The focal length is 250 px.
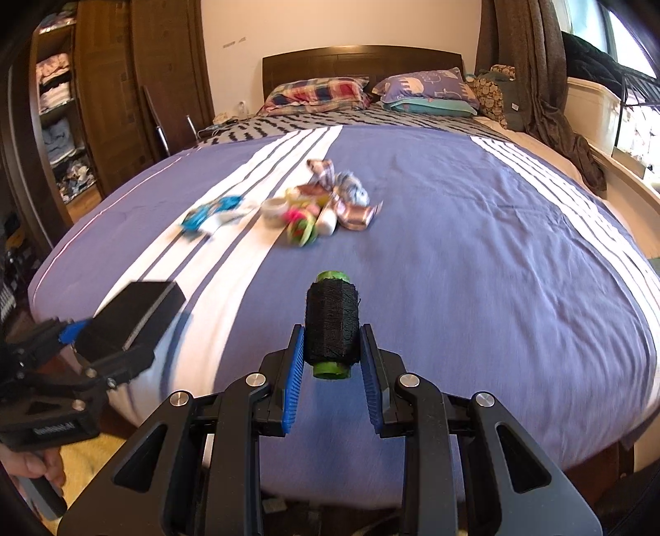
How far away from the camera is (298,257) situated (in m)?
0.228

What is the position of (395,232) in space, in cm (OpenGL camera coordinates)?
(6.5, 3.9, -24.3)

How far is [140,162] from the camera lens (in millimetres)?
1206

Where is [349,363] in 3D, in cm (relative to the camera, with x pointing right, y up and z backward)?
(0.9, -4.1, -10.8)

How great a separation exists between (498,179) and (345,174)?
0.325 meters

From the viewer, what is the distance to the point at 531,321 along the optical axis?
0.150 metres

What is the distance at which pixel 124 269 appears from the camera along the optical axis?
0.833 ft

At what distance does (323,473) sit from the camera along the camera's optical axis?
0.113m

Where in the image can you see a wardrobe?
(107, 95)

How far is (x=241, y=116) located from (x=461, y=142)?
5.905 feet

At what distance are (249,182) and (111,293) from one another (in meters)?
0.300

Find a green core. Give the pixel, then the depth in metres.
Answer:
[332,371], 0.104 metres

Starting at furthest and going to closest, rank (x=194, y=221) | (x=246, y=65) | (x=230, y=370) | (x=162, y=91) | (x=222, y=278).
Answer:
1. (x=246, y=65)
2. (x=162, y=91)
3. (x=194, y=221)
4. (x=222, y=278)
5. (x=230, y=370)

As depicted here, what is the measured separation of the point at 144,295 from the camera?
150 millimetres

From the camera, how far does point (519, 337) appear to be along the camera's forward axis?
142mm

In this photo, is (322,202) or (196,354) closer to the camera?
(196,354)

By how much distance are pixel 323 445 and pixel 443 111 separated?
1577mm

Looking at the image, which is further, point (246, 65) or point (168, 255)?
point (246, 65)

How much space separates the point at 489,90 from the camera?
1.000 meters
